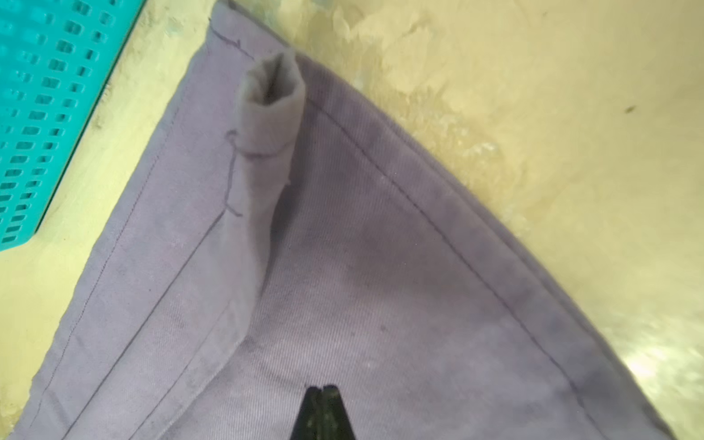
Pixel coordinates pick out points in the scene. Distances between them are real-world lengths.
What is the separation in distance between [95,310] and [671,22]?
1.041 ft

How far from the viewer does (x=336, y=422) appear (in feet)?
0.243

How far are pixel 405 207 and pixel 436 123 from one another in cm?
3.3

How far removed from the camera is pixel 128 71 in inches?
7.02

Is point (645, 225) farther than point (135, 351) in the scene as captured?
No

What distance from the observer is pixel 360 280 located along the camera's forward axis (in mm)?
134

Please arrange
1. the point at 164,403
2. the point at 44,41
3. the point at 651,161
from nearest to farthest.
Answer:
the point at 651,161 < the point at 44,41 < the point at 164,403

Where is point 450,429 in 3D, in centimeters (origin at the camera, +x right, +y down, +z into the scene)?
(3.9, 7.9, 12.2)

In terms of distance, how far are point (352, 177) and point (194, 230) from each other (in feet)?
0.310

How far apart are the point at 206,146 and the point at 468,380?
0.159 metres

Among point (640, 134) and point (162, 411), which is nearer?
point (640, 134)

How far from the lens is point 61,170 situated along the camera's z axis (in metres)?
0.193

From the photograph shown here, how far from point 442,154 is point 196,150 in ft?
0.410

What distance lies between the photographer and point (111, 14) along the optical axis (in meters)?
0.156

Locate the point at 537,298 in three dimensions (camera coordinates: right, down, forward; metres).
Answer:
(0.065, 0.026, 0.114)

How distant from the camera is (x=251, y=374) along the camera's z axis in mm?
148

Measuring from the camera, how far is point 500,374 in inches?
4.60

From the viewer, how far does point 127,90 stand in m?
0.179

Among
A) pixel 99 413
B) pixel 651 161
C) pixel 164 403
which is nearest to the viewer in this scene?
pixel 651 161

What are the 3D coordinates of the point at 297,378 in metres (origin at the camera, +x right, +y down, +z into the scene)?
(-0.027, 0.072, 0.142)

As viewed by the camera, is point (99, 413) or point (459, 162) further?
point (99, 413)

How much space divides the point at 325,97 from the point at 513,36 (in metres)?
0.072

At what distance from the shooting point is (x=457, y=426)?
0.121 metres
